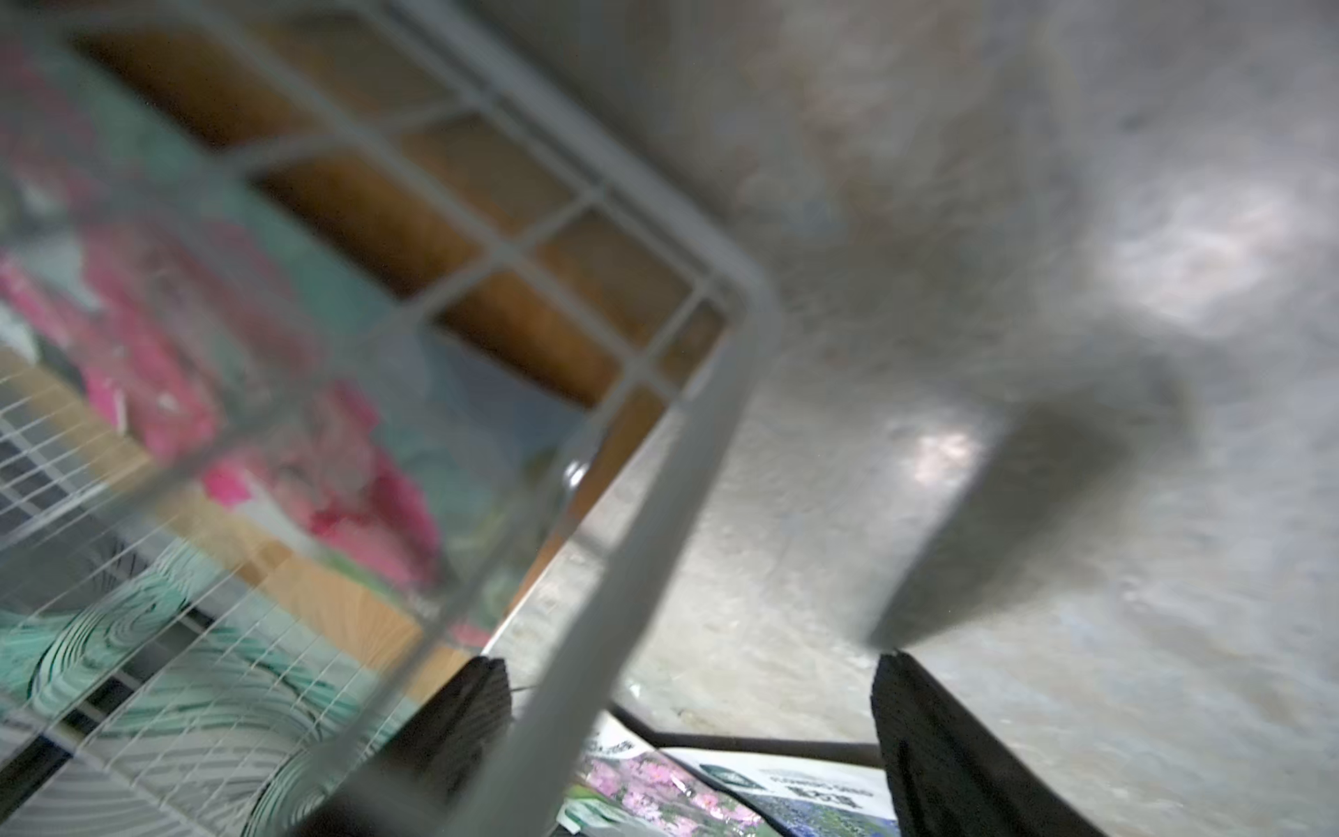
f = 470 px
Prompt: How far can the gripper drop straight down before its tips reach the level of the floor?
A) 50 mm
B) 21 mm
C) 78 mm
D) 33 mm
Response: B)

